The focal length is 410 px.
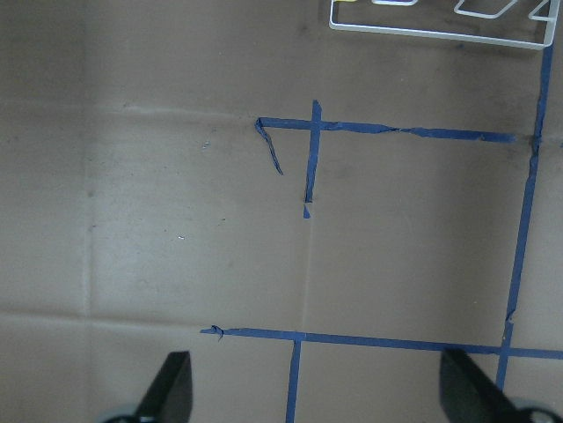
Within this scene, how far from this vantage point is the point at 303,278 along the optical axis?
466mm

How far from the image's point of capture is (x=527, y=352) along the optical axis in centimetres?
47.2

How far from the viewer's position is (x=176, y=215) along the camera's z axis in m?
0.459

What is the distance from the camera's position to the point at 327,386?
1.584ft

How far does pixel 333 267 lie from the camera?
464mm

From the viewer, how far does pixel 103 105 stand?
44.3 cm

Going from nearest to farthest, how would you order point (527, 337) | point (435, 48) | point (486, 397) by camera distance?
point (486, 397)
point (435, 48)
point (527, 337)

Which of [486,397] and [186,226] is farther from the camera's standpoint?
[186,226]

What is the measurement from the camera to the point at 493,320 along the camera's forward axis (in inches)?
18.42

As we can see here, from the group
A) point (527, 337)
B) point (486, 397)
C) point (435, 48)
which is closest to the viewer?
point (486, 397)

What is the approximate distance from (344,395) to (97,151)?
400 millimetres

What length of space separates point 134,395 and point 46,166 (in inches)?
11.31

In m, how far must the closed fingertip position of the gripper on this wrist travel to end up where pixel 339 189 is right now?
0.307

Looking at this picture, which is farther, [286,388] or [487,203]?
[286,388]

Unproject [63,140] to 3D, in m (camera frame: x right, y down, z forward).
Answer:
(-0.246, -0.076, 0.449)

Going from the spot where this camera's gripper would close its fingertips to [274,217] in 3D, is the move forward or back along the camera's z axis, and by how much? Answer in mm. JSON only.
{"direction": "forward", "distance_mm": 298}

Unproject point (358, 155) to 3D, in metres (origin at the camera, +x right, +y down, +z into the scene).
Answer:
(0.079, -0.059, 0.447)

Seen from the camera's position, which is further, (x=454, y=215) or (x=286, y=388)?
(x=286, y=388)

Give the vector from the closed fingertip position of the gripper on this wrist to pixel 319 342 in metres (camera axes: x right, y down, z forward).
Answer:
(0.028, 0.096, 0.316)

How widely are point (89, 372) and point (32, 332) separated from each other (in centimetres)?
8.2

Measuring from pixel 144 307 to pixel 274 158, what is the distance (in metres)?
0.230

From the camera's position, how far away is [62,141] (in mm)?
449

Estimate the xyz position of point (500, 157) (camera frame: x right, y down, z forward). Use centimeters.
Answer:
(23.5, -5.6, 44.4)

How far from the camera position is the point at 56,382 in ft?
1.605

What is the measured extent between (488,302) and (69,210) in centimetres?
48.8

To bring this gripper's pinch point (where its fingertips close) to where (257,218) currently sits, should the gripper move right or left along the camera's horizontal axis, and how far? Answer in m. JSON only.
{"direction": "left", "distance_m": 0.043}

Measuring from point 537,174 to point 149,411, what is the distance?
1.538 ft
